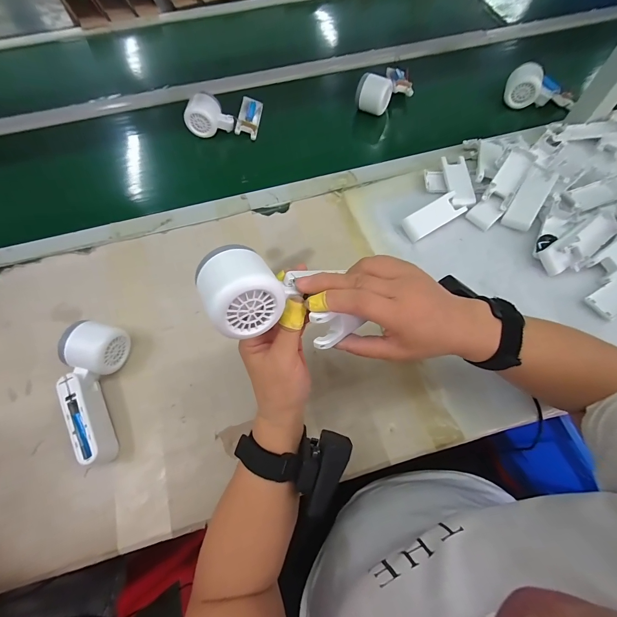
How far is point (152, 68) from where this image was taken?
896mm

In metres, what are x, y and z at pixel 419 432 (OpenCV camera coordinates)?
(0.131, 0.146, 0.364)

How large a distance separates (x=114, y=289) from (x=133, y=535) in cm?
31.4

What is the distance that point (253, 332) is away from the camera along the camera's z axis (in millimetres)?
242

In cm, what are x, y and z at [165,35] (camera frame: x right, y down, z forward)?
(-39.0, -74.4, 84.5)

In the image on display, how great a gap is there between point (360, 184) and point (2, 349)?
1.856ft

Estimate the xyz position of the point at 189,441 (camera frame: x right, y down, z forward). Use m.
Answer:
(-0.139, 0.156, 0.361)

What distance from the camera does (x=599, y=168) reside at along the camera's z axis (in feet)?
1.587

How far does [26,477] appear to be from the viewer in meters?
0.345

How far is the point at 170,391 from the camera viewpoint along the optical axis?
0.387m

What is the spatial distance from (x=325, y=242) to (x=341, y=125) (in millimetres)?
290

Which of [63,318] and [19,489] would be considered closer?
[19,489]

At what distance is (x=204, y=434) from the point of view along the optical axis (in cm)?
36.4

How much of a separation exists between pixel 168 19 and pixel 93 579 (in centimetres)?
119.6

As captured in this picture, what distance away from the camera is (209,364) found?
401mm

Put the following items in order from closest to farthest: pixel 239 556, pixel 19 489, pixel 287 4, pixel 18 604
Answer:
pixel 239 556, pixel 19 489, pixel 18 604, pixel 287 4

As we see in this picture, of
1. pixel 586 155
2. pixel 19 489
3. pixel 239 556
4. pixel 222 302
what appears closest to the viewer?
pixel 222 302

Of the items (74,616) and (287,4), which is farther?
(287,4)

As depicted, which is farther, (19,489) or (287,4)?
(287,4)

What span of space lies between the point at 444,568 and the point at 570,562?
84 millimetres

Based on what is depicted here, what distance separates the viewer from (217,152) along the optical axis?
607 mm

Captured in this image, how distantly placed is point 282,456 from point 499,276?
1.265 ft

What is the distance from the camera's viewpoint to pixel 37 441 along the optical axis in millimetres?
361
